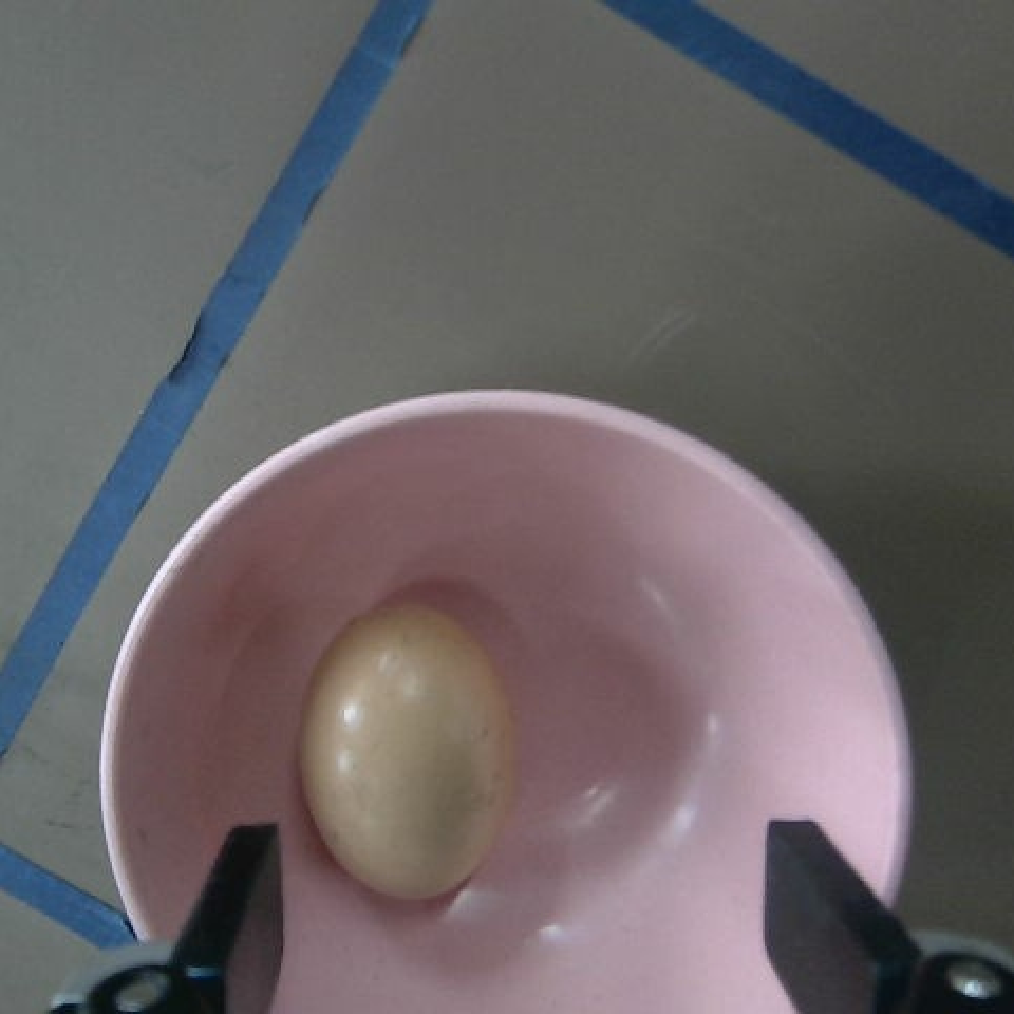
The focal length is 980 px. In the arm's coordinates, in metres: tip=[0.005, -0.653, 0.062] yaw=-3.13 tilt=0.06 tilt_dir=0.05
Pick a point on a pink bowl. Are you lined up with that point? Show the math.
Pink bowl: pixel (702, 687)
Where the gripper would land: (516, 787)
Error right in the picture ≈ 0.038 m
Error up in the picture ≈ 0.017 m
Picture right, in the arm's axes = (cos(yaw), sin(yaw)) = (cos(-3.13), sin(-3.13)) = (-1.000, -0.012)
Picture up, in the arm's axes = (-sin(yaw), cos(yaw)) = (0.012, -1.000)
Move = error right × picture right + error up × picture up = 0.038 × (-1.000, -0.012) + 0.017 × (0.012, -1.000) = (-0.038, -0.017) m
New position = tip + move = (0.005, -0.653) + (-0.038, -0.017) = (-0.033, -0.670) m
Distance to move = √((-0.038)² + (-0.017)²) = 0.042 m
Lined up (within 0.02 m)? 0.042 ≥ 0.02, so no
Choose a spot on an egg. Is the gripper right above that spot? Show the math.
Egg: pixel (406, 719)
Where the gripper would land: (516, 787)
Error right in the picture ≈ -0.021 m
Error up in the picture ≈ 0.015 m
Picture right, in the arm's axes = (cos(yaw), sin(yaw)) = (cos(-3.13), sin(-3.13)) = (-1.000, -0.012)
Picture up, in the arm's axes = (-sin(yaw), cos(yaw)) = (0.012, -1.000)
Move = error right × picture right + error up × picture up = -0.021 × (-1.000, -0.012) + 0.015 × (0.012, -1.000) = (0.021, -0.015) m
New position = tip + move = (0.005, -0.653) + (0.021, -0.015) = (0.026, -0.668) m
Distance to move = √(0.021² + (-0.015)²) = 0.026 m
Lined up (within 0.02 m)? 0.026 ≥ 0.02, so no
